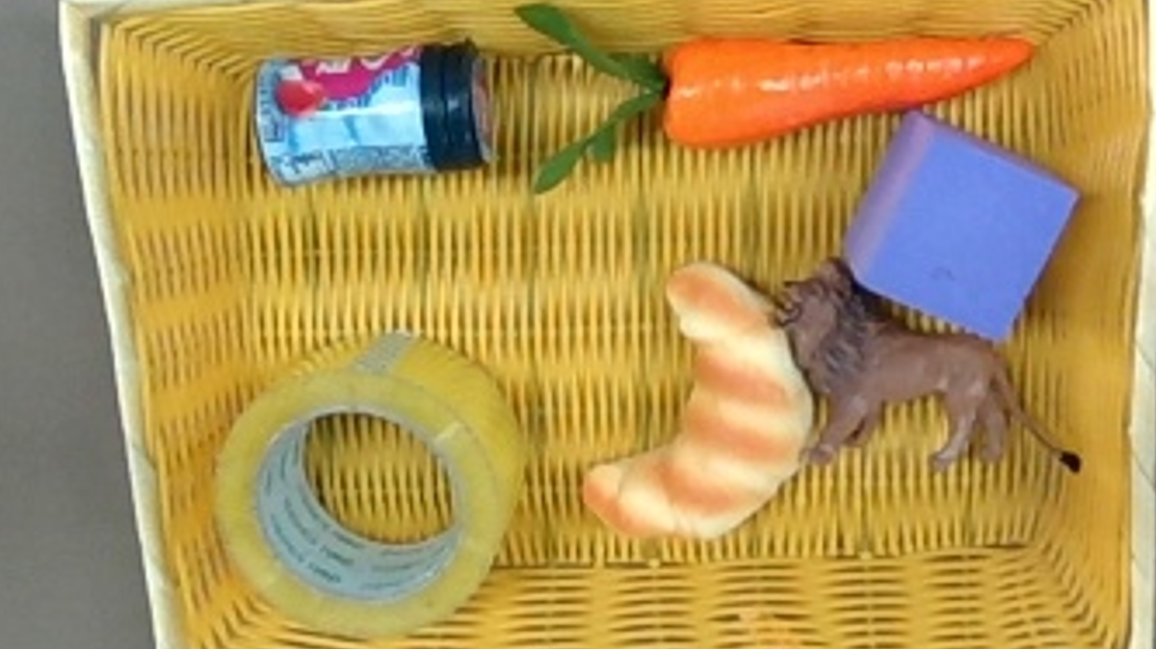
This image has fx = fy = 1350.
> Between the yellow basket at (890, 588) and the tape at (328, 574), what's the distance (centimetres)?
About 22.6 centimetres.
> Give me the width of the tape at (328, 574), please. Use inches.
About 4.6 inches.
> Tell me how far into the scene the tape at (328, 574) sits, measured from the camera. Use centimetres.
About 53.1 centimetres.
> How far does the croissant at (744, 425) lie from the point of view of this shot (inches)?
About 20.6 inches.
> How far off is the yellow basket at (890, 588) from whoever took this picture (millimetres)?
About 552 millimetres.
